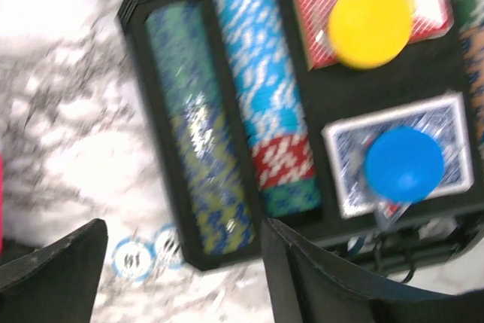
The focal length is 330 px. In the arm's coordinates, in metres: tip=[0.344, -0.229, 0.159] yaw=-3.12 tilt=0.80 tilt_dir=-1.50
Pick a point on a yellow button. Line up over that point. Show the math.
Yellow button: at (370, 31)
Where the gripper would land: (195, 202)
Offset right in the picture ≈ 0.109 m
Offset up in the picture ≈ 0.109 m
Picture right, in the arm's axes = (cos(yaw), sin(yaw)) = (cos(-3.12), sin(-3.12)) = (-1.000, -0.022)
Picture up, in the arm's axes = (-sin(yaw), cos(yaw)) = (0.022, -1.000)
Move = offset right · picture right + offset up · picture up = 0.109 · (-1.000, -0.022) + 0.109 · (0.022, -1.000) = (-0.107, -0.111) m
New position = tip + move = (0.344, -0.229) + (-0.107, -0.111) = (0.237, -0.340) m
Distance to move = √((-0.107)² + (-0.111)²) = 0.154 m
Lined up to begin with (within 0.02 m)? 0.154 ≥ 0.02, so no
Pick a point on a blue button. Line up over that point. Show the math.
Blue button: at (403, 165)
Where the gripper would land: (195, 202)
Offset right in the picture ≈ 0.136 m
Offset up in the picture ≈ 0.027 m
Picture right, in the arm's axes = (cos(yaw), sin(yaw)) = (cos(-3.12), sin(-3.12)) = (-1.000, -0.022)
Picture up, in the arm's axes = (-sin(yaw), cos(yaw)) = (0.022, -1.000)
Move = offset right · picture right + offset up · picture up = 0.136 · (-1.000, -0.022) + 0.027 · (0.022, -1.000) = (-0.135, -0.030) m
New position = tip + move = (0.344, -0.229) + (-0.135, -0.030) = (0.209, -0.259) m
Distance to move = √((-0.135)² + (-0.030)²) = 0.138 m
Lined up to begin with (within 0.02 m)? 0.138 ≥ 0.02, so no
